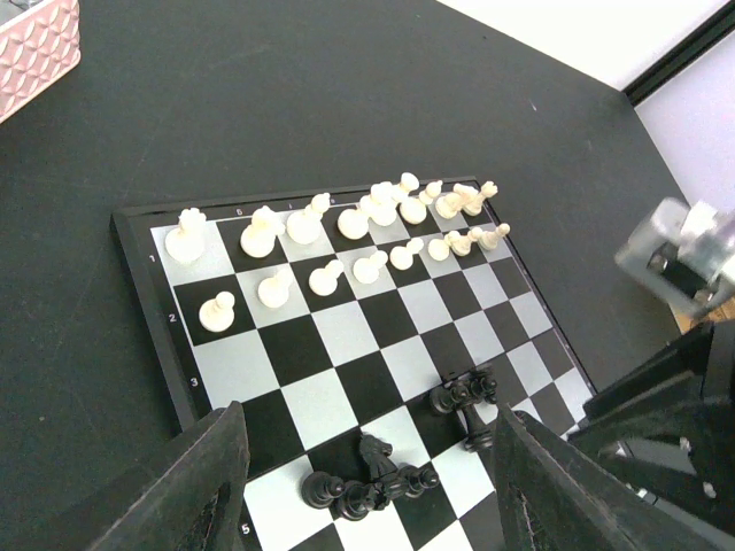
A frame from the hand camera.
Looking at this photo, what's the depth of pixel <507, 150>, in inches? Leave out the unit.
18.3
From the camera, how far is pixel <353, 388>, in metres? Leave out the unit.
0.234
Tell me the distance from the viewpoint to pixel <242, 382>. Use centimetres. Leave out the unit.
20.8
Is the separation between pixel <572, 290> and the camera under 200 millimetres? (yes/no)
No.
